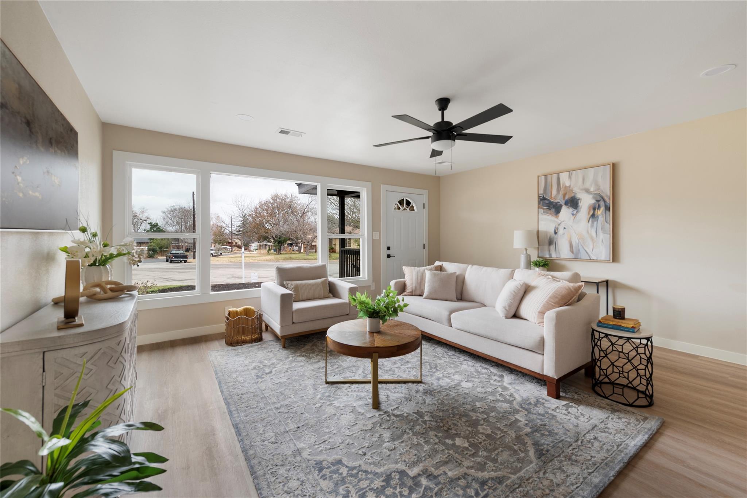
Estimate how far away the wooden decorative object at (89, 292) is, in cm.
182.1
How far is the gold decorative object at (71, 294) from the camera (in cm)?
139.5
